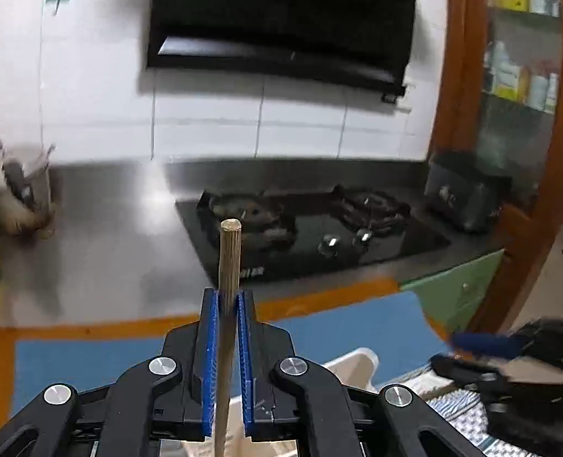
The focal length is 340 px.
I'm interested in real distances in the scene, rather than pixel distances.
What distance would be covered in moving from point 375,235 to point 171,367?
0.92 meters

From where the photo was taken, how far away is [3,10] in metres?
0.52

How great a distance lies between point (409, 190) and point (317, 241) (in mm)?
686

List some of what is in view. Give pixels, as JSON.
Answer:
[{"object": "single wooden chopstick", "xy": [227, 342]}]

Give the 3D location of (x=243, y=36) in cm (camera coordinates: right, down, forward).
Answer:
(-9.1, -53.0, 83.0)

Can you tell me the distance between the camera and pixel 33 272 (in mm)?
553

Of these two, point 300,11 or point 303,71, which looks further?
point 303,71

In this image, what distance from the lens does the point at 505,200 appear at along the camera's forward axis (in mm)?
1049

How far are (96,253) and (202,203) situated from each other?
325 millimetres

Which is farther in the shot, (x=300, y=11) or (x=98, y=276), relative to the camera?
(x=300, y=11)

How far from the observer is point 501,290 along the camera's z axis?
1159 millimetres

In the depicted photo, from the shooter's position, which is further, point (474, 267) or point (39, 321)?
point (474, 267)

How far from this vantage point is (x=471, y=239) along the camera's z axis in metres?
1.04

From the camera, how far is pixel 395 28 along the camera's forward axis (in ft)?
3.23

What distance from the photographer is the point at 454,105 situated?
4.202 feet

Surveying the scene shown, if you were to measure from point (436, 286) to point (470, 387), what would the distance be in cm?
80.6

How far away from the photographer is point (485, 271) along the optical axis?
1074 mm

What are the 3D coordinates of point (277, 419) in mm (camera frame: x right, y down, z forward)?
(1, 42, 67)
